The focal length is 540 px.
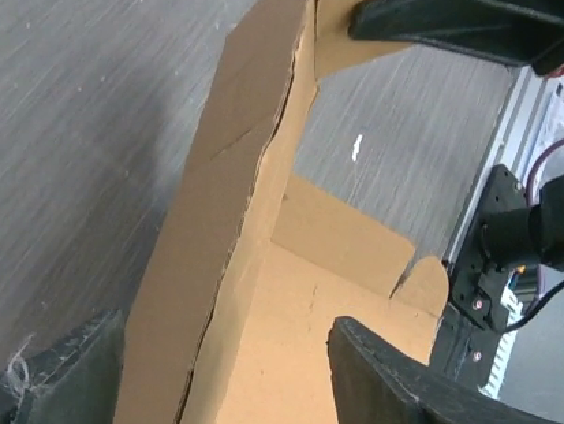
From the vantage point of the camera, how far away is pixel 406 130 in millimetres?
602

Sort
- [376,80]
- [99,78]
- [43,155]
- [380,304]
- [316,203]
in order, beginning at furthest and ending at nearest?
[376,80] → [380,304] → [316,203] → [99,78] → [43,155]

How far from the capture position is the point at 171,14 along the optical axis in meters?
0.46

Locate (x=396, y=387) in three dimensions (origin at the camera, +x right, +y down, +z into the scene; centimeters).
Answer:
(1.9, 3.0, 9.0)

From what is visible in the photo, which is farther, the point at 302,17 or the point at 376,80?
the point at 376,80

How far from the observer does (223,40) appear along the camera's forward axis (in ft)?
1.60

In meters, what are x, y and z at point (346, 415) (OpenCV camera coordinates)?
(0.015, 0.047, 0.123)

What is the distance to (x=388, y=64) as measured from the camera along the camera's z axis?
61.0 cm

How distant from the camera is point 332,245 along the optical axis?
19.35 inches

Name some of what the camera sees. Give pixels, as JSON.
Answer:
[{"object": "cardboard", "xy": [201, 267]}]

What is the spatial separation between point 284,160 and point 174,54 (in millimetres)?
300

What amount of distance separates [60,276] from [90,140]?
10.6 cm

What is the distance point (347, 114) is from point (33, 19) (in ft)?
0.99

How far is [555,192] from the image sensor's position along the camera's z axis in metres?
0.54

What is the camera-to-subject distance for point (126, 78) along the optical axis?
425 millimetres

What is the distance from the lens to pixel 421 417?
0.08 meters

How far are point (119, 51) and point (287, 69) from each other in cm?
29.1

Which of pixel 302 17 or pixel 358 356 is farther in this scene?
pixel 302 17
